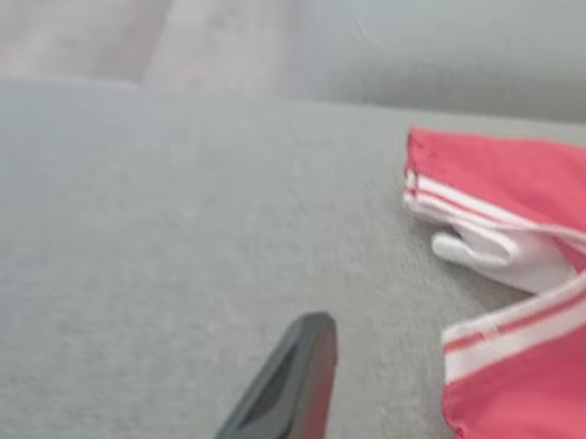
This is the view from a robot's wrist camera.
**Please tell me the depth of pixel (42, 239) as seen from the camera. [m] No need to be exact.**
0.29 m

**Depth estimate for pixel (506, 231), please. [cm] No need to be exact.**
26 cm

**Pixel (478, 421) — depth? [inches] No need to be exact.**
8 in

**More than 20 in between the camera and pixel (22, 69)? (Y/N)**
Y

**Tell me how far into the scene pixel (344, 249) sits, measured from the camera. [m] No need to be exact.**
0.29 m

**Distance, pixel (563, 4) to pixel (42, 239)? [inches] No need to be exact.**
24 in

